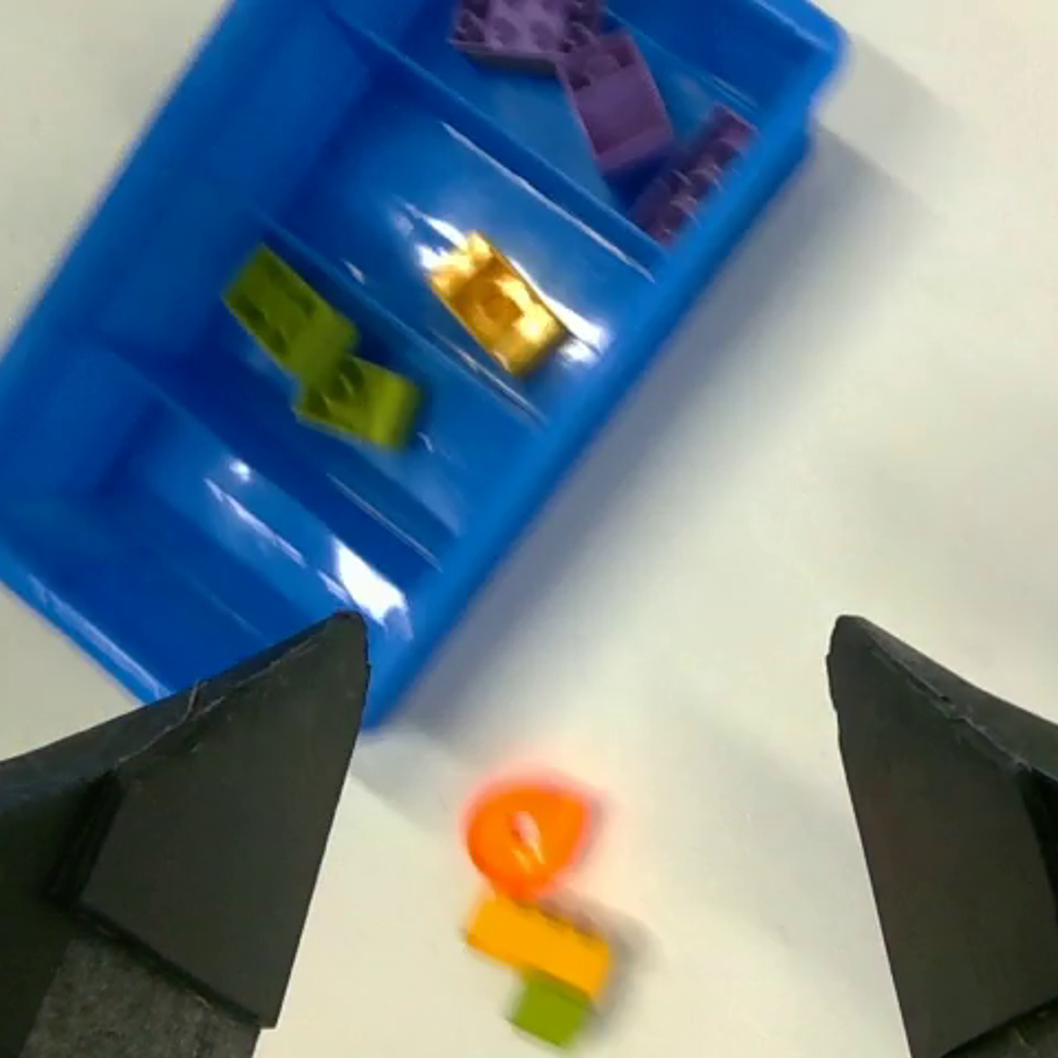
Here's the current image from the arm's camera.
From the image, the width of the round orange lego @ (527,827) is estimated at 4.9 centimeters.
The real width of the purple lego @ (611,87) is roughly 3.1 centimeters.
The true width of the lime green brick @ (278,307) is 3.3 centimeters.
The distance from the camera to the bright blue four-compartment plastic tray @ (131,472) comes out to 41.2 centimeters.
